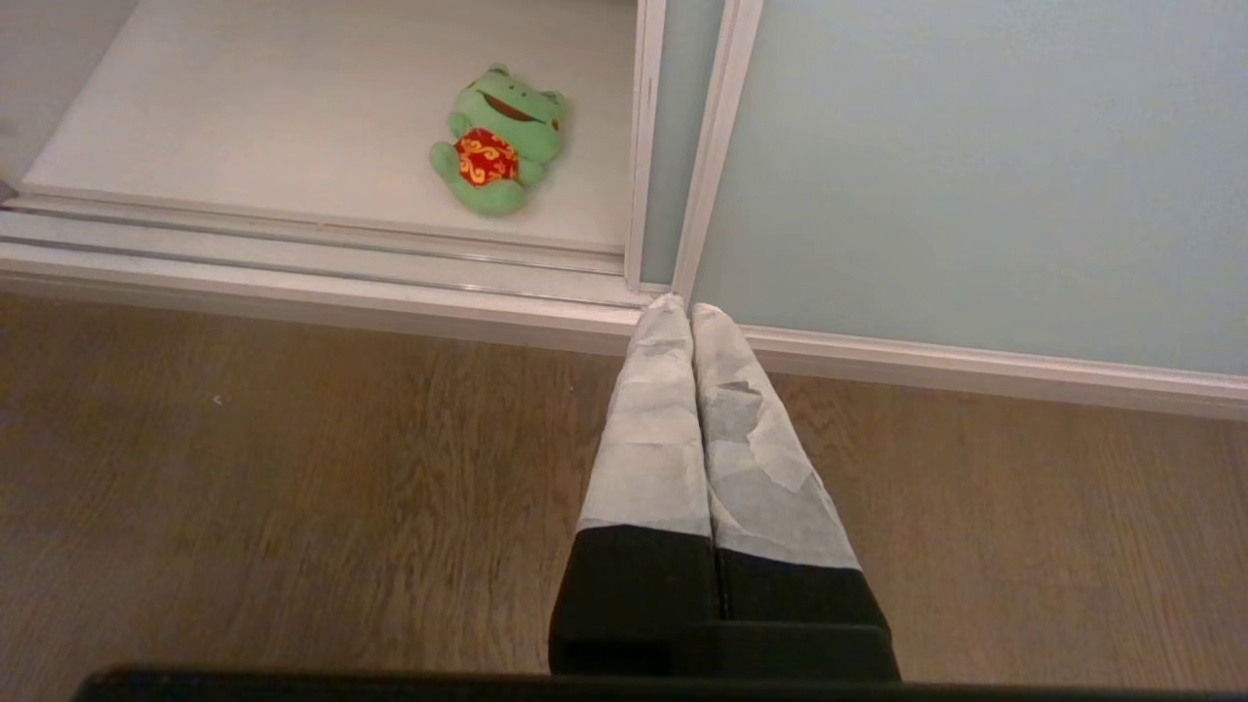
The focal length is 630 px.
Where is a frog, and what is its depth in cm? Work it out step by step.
Pixel: (504, 123)
Edge pixels: (466, 206), (528, 84)
Apparent span = sqrt((528 - 466)^2 + (206 - 84)^2) = 137 px
True span: about 16.2 cm
Depth = focal length * true span / apparent span = 630 * 16.2 / 137 = 74.5 cm
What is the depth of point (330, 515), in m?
0.670
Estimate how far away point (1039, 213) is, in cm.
49.2
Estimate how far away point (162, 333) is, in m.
0.746
